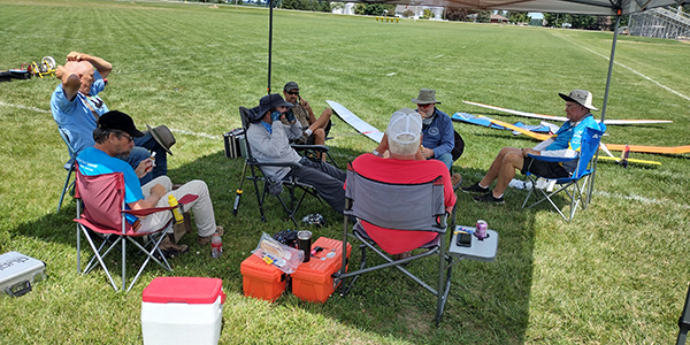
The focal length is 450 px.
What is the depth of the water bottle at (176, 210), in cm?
347.7
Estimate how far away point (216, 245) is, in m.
3.91
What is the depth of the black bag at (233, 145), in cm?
519.5
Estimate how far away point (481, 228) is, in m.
3.41
